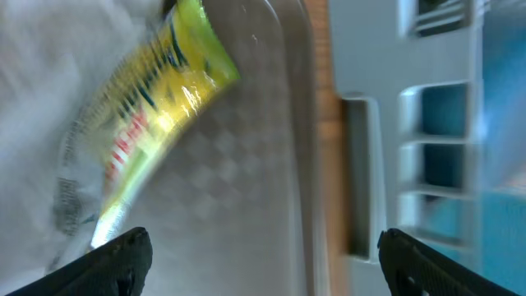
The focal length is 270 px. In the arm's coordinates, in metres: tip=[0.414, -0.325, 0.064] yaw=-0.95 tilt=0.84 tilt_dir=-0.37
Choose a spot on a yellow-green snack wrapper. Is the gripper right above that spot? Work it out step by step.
Yellow-green snack wrapper: pixel (165, 82)
Spot straight below the gripper: (181, 208)
Gap right in the picture: about -0.017 m
Gap up in the picture: about 0.061 m
Picture right, in the arm's axes = (cos(yaw), sin(yaw)) = (cos(-0.95), sin(-0.95)) = (0.582, -0.813)
Picture up, in the arm's axes = (-sin(yaw), cos(yaw)) = (0.813, 0.582)
Move = gap right * picture right + gap up * picture up = -0.017 * (0.582, -0.813) + 0.061 * (0.813, 0.582) = (0.040, 0.049) m
Goal = tip + move = (0.414, -0.325) + (0.040, 0.049) = (0.454, -0.276) m
Length of the move = sqrt(0.040^2 + 0.049^2) = 0.063 m
Lined up (within 0.02 m)? 0.063 >= 0.02, so no
